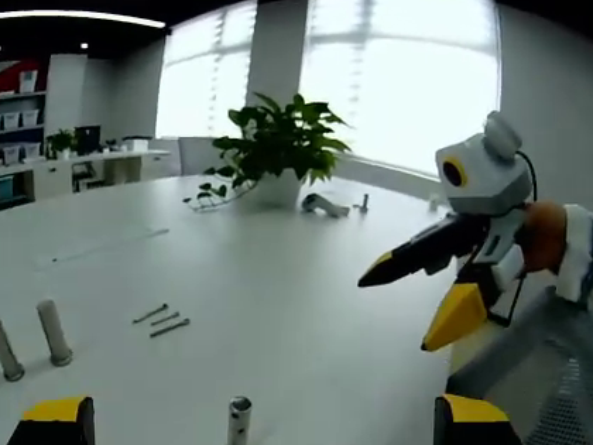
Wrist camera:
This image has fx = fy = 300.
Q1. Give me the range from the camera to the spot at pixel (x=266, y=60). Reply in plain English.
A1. The camera sees the spot at pixel (x=266, y=60) at a depth of 278.1 centimetres.

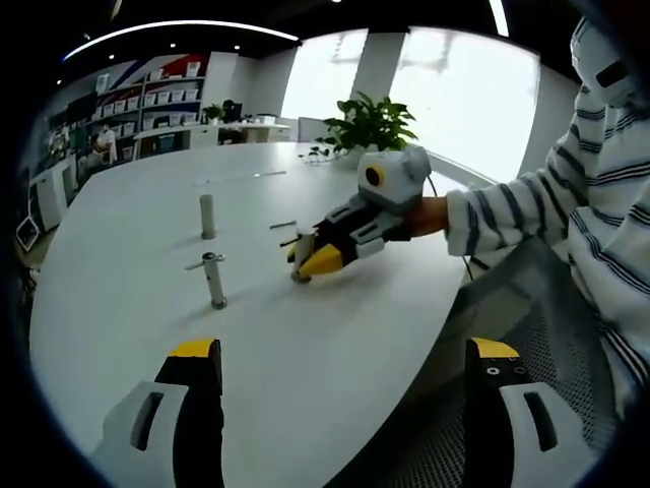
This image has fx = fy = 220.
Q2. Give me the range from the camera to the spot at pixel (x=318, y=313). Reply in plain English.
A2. The camera sees the spot at pixel (x=318, y=313) at a depth of 22.8 centimetres.

